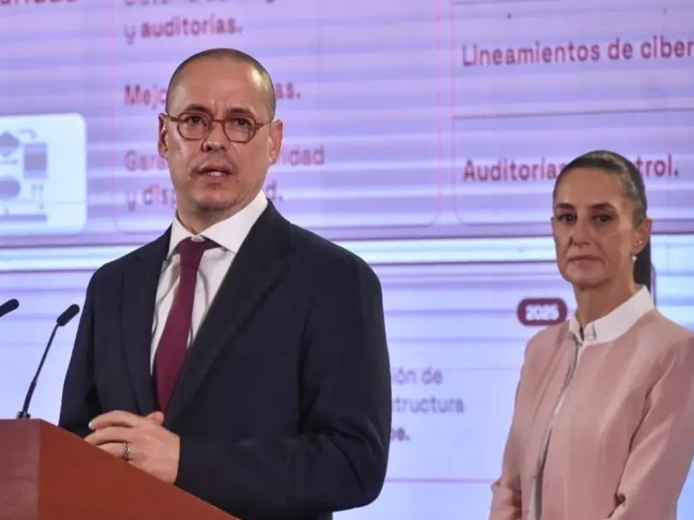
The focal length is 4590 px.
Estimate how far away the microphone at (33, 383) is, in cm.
519.2
